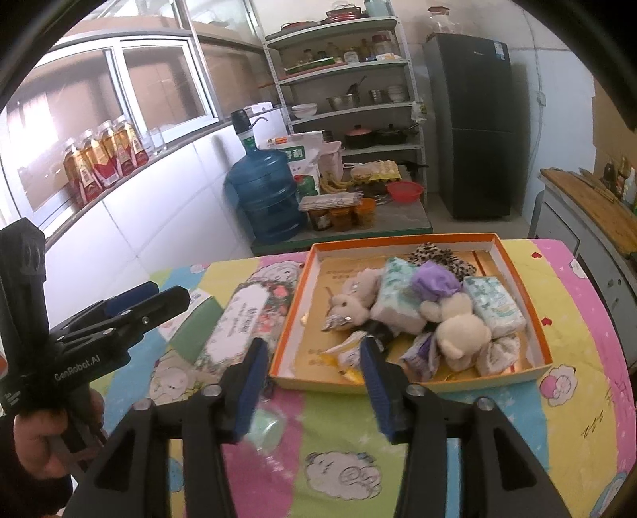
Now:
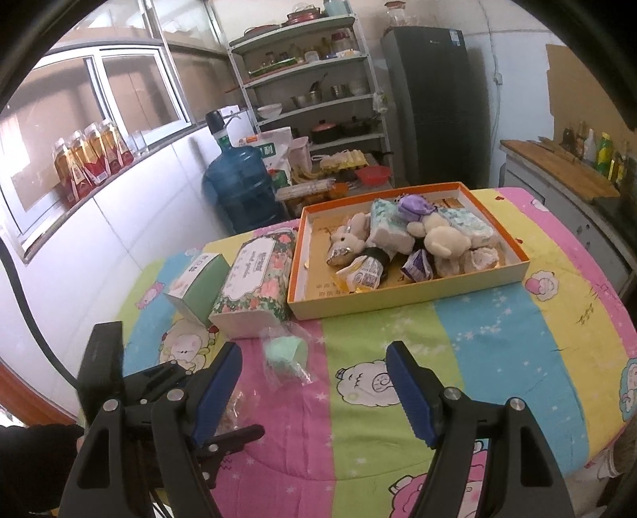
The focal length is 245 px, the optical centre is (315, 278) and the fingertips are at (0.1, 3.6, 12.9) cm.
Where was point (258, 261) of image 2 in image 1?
[246, 320]
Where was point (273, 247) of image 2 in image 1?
[265, 303]
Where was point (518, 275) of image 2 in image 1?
[535, 375]
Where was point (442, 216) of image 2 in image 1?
[466, 292]
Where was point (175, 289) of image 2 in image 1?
[164, 328]
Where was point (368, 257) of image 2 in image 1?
[368, 334]
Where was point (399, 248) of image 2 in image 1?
[406, 328]
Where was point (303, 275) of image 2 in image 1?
[297, 334]
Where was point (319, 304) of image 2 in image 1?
[303, 383]
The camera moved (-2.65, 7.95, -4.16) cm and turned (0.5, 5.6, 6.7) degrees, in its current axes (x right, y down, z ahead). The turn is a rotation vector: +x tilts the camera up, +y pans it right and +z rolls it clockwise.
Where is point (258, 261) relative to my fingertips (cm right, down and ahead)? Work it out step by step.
In image 1: (246, 320)
Lens distortion: small
With the camera's turn undone = (246, 320) rotated by (-0.5, -5.6, -6.7) degrees = (225, 333)
Shift in y = 333 − 261 = 72 px
Pixels from centre = 333 − 278 = 55 px
Depth = (focal length × move down − pixels from centre × move ahead) ÷ shift = (245 × 7.95 − 55 × (-4.16)) ÷ 72 = (1947.75 − (-228.8)) ÷ 72 = 2176.55 ÷ 72 = 30.2 cm
Right of the camera ≈ -7.2 cm
Down from the camera ≈ -2.1 cm
From the fingertips = (right, down, depth) − fingertips = (-7.2, -2.1, 30.2) − (0.1, 3.6, 12.9) = (-7.3, -5.7, 17.3) cm
Is that point where the fingertips would close? no
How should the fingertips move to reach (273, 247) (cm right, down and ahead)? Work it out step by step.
In image 1: (265, 303)
Lens distortion: small
With the camera's turn undone = (265, 303) rotated by (-0.5, -5.6, -6.7) degrees = (243, 313)
Shift in y = 313 − 247 = 66 px
Pixels from centre = 313 − 278 = 35 px
Depth = (focal length × move down − pixels from centre × move ahead) ÷ shift = (245 × 7.95 − 35 × (-4.16)) ÷ 66 = (1947.75 − (-145.6)) ÷ 66 = 2093.35 ÷ 66 = 31.7 cm
Right of the camera ≈ -5.6 cm
Down from the camera ≈ -4.1 cm
From the fingertips = (right, down, depth) − fingertips = (-5.6, -4.1, 31.7) − (0.1, 3.6, 12.9) = (-5.7, -7.7, 18.8) cm
Is that point where the fingertips would close? no
